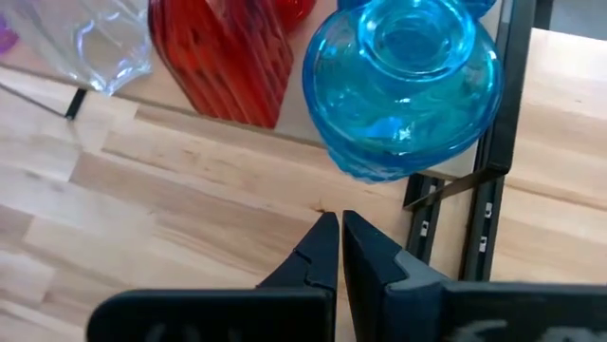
Input: Relative to the camera, is the point at column 446, row 164 nearer than the point at column 115, row 302?
(A) No
(B) Yes
Output: A
Input: Is it the case that the point at column 530, row 199 is closer to the camera than the point at column 26, row 124?
(A) No
(B) Yes
Output: B
Input: What's the camera's distance to the point at column 85, row 161?
(A) 81.4 centimetres
(B) 53.4 centimetres
(C) 35.0 centimetres
Output: C
Input: I'm wondering how far the point at column 387, row 256 is from the point at column 446, row 164.
(A) 8.7 centimetres
(B) 12.7 centimetres
Output: B
